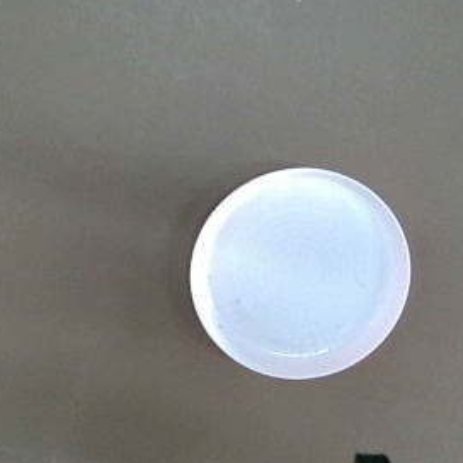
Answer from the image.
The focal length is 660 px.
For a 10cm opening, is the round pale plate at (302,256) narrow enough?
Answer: no
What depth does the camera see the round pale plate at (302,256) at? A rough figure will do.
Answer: 0.56m
